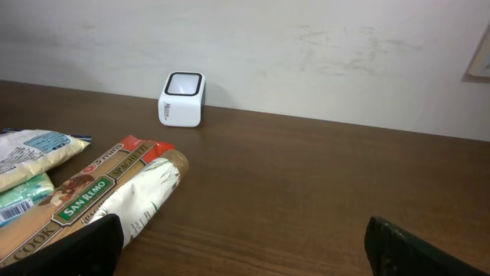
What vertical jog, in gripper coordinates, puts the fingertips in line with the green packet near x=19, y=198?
It's 0.103 meters down in the gripper's frame.

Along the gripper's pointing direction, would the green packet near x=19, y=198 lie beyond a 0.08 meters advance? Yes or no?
yes

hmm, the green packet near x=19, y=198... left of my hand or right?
I'd say left.

